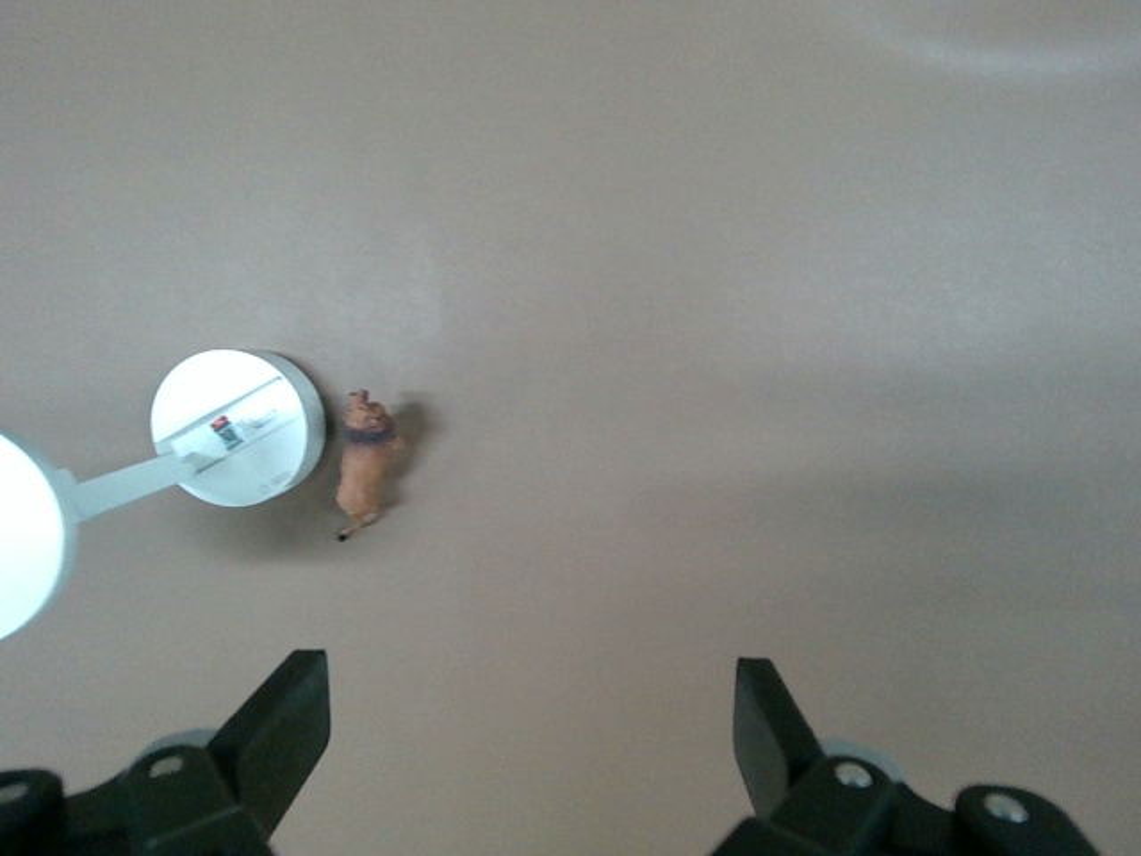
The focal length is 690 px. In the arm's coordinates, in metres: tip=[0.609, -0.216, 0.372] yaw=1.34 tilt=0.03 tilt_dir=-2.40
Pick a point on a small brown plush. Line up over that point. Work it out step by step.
Small brown plush: pixel (375, 441)
Going straight down, the gripper lands at: (575, 480)
Error right in the picture ≈ -0.136 m
Error up in the picture ≈ 0.039 m
Picture right, in the arm's axes = (cos(yaw), sin(yaw)) = (cos(1.34), sin(1.34)) = (0.229, 0.973)
Picture up, in the arm's axes = (-sin(yaw), cos(yaw)) = (-0.973, 0.229)
Move = error right * picture right + error up * picture up = -0.136 * (0.229, 0.973) + 0.039 * (-0.973, 0.229) = (-0.069, -0.123) m
Target = tip + move = (0.609, -0.216) + (-0.069, -0.123) = (0.540, -0.339) m
Length of the move = sqrt((-0.069)^2 + (-0.123)^2) = 0.141 m
Lined up already (within 0.02 m)? 0.141 >= 0.02, so no
